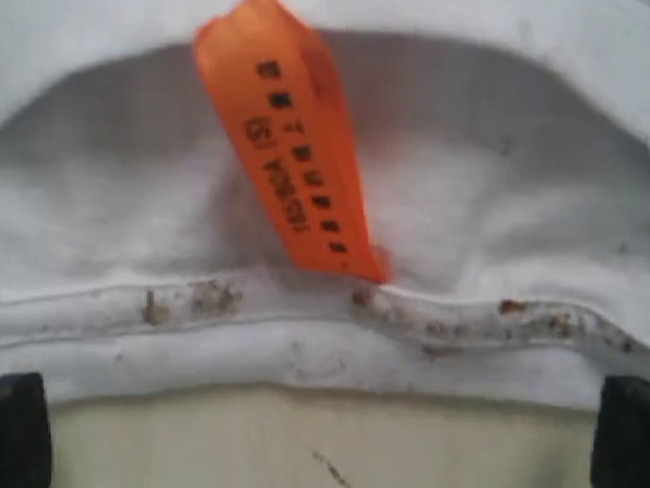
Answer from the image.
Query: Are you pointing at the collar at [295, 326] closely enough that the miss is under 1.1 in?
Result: yes
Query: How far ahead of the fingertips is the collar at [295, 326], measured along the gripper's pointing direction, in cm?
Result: ~1.3 cm
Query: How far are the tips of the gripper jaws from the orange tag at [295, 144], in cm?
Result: ~5.0 cm
